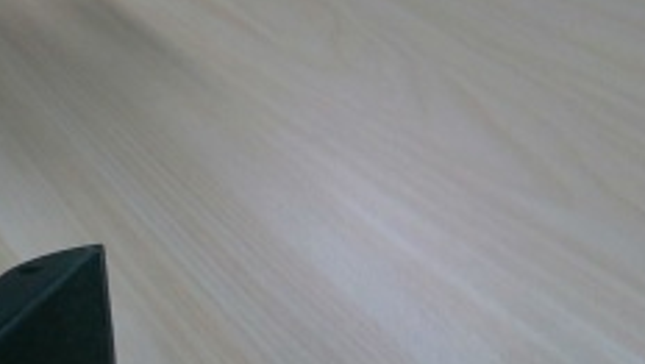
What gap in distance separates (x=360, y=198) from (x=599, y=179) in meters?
0.076

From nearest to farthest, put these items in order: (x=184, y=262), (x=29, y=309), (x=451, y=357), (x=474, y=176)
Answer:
(x=29, y=309), (x=451, y=357), (x=184, y=262), (x=474, y=176)

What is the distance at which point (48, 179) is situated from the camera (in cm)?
19.2

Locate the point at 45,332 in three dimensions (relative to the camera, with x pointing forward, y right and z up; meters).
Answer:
(0.072, -0.033, -0.018)

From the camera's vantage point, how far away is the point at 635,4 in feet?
0.876

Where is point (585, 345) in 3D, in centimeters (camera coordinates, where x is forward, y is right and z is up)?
(14.6, 6.6, -4.1)

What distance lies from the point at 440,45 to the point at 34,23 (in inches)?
6.61

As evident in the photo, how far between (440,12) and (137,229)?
0.524 feet

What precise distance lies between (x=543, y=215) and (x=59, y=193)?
0.147 m

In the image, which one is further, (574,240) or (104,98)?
(104,98)

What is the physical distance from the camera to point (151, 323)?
15.4 cm

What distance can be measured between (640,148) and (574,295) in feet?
0.232

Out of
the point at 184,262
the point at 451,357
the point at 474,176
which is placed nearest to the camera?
the point at 451,357

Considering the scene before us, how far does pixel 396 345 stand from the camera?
0.485ft

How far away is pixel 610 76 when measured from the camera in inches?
8.97

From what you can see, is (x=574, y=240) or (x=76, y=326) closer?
(x=76, y=326)

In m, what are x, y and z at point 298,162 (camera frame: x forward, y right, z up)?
(0.196, -0.007, 0.006)

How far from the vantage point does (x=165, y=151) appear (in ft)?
0.660

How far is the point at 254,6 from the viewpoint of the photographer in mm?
267

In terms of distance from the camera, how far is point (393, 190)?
18.6cm

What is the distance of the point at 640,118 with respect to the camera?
21.0 centimetres

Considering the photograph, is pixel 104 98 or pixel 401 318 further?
pixel 104 98

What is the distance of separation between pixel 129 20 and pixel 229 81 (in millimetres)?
64
